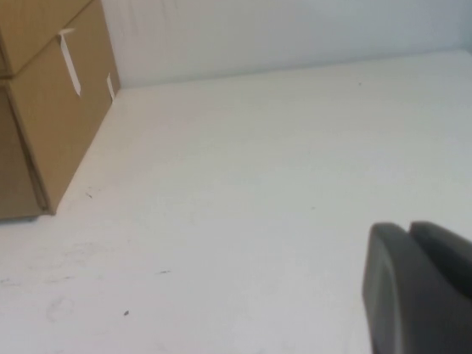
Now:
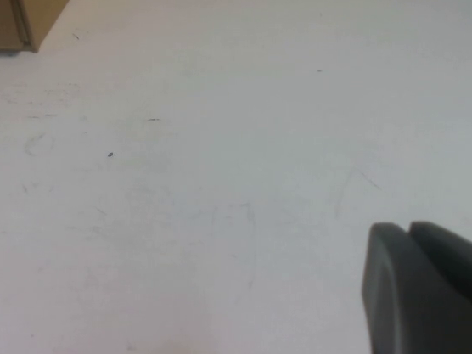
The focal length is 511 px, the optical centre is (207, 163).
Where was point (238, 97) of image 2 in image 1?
[240, 240]
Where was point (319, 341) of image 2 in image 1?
out of view
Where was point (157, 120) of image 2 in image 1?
[167, 271]
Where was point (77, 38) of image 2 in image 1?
[90, 196]
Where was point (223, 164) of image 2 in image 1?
[232, 312]
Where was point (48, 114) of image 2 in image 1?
[67, 276]
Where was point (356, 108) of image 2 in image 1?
[351, 241]
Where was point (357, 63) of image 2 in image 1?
[346, 195]
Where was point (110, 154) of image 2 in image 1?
[126, 313]
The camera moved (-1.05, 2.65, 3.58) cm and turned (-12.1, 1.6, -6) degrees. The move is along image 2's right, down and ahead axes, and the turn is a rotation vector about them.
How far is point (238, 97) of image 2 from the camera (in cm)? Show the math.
In image 1: (240, 240)
Lens distortion: small
Corrected for the turn = (240, 240) rotated by (12.1, -1.6, 6) degrees = (223, 134)
Disparity in y = 134 - 97 = 37 px
Pixels from centre = 134 - 163 = -29 px
Depth = (focal length × move down - pixels from centre × move ahead) / disparity = (511 × 2.65 - (-29) × 3.58) / 37 = (1354.15 - (-103.82)) / 37 = 1457.97 / 37 = 39.4 cm
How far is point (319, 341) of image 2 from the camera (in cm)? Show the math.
In image 1: out of view, so can't triangulate
Depth by eye ≈ 23.7 cm
